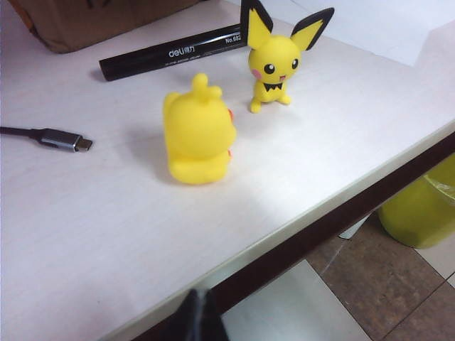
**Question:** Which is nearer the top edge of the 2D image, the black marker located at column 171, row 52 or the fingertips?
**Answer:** the black marker located at column 171, row 52

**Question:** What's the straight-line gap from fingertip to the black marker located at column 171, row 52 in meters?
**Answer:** approximately 0.20 meters

